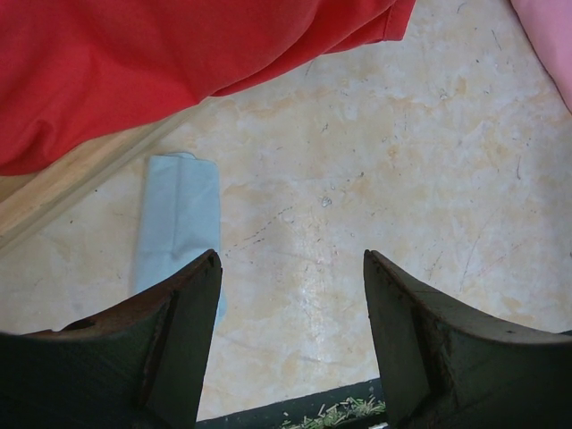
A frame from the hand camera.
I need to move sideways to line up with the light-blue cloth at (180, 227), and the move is 86 millimetres to the left.
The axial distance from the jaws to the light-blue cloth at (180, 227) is 81 millimetres.
